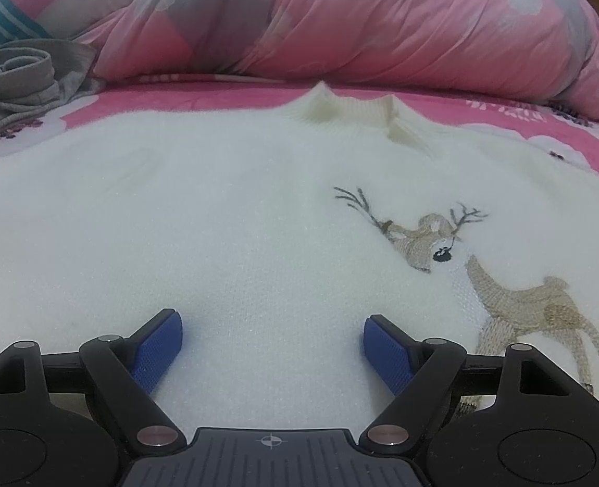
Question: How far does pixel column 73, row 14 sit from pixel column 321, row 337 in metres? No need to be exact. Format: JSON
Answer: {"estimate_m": 0.49}

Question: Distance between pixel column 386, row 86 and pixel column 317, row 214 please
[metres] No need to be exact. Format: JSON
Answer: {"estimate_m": 0.36}

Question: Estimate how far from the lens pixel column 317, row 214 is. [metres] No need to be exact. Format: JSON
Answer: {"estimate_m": 0.20}

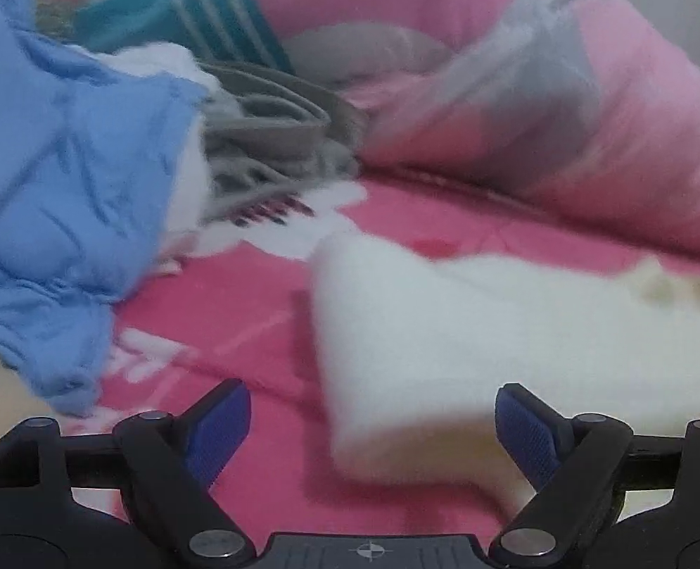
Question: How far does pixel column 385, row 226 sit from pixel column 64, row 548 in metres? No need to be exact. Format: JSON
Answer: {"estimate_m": 0.37}

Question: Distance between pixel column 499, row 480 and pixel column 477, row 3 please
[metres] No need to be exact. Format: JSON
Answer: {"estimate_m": 0.45}

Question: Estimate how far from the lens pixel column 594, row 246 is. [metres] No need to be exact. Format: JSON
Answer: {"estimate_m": 0.50}

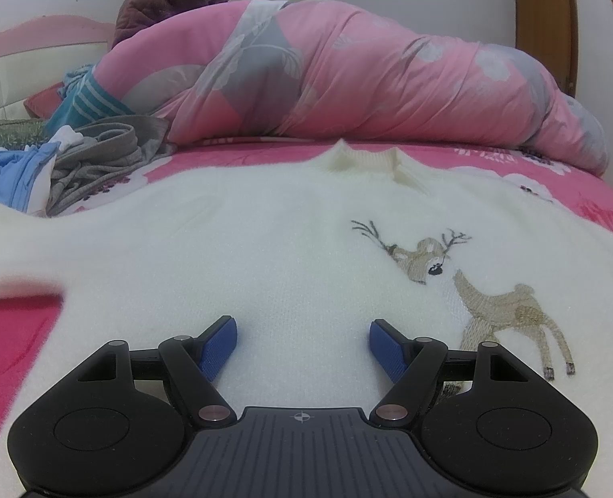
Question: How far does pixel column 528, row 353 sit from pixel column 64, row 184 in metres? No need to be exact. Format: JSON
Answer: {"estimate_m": 0.49}

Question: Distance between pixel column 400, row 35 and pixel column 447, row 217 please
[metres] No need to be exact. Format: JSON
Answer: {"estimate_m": 0.37}

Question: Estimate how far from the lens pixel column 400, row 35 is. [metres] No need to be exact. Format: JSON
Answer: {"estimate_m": 0.40}

